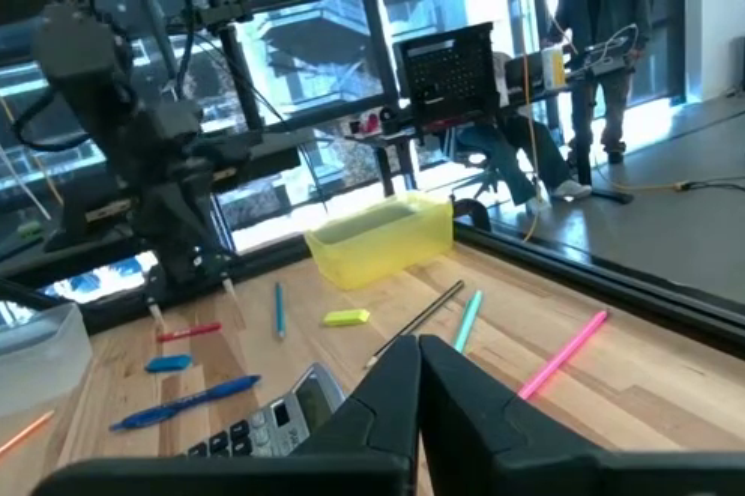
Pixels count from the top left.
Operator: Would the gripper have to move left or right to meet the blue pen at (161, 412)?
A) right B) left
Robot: B
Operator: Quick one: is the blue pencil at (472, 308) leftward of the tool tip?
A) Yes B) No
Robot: B
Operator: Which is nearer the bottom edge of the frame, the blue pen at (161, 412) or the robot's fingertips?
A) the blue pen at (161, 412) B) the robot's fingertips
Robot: A
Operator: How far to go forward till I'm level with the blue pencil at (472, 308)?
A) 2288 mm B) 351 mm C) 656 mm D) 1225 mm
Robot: B
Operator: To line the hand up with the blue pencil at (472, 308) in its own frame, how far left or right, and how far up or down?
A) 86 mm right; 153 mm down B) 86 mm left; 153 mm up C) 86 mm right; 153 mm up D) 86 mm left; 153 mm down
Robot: A
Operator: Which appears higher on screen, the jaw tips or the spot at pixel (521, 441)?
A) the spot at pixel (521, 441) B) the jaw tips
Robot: B
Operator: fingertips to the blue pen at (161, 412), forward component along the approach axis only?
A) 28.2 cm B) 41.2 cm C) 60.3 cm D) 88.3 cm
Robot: A
